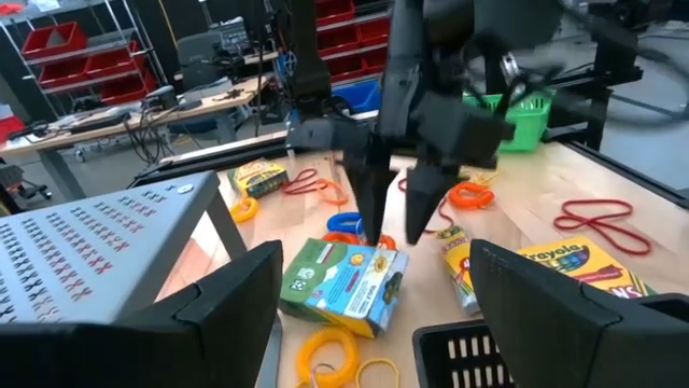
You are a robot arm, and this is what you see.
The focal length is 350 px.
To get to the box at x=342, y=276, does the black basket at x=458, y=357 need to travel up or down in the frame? up
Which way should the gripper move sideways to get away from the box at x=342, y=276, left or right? right
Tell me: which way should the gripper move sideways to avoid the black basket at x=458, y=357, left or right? left
